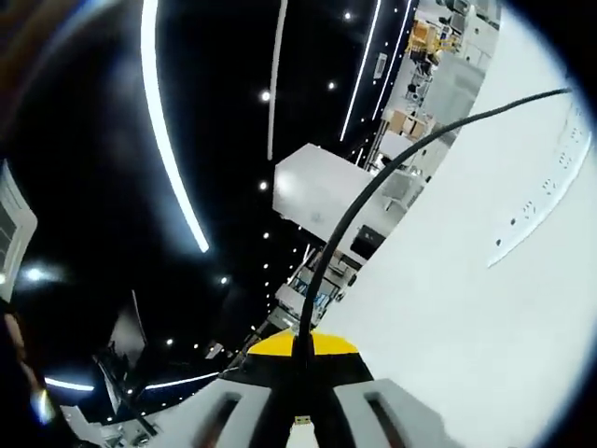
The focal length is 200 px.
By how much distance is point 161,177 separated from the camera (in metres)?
1.852

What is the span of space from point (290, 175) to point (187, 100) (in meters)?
1.893

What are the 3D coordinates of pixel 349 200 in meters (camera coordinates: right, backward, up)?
(0.685, -2.726, 0.525)

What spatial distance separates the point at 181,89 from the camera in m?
1.363

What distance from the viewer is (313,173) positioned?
2975mm

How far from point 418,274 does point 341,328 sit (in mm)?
501

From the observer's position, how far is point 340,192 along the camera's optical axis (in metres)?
2.792

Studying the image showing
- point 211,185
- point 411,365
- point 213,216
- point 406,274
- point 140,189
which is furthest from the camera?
point 213,216

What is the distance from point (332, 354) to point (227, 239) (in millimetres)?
3883

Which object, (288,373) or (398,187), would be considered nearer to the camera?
(288,373)

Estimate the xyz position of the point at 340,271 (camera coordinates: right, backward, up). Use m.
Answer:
(1.061, -5.296, -0.943)

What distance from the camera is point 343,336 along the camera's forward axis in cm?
64.4

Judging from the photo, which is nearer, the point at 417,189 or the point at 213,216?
the point at 417,189

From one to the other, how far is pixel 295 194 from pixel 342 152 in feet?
11.397

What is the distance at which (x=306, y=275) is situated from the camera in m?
5.697

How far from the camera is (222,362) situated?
5.050 m

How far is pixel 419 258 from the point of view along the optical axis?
0.426 metres

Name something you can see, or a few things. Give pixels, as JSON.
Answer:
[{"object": "white table", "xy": [466, 326]}, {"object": "black data cable", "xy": [346, 219]}]
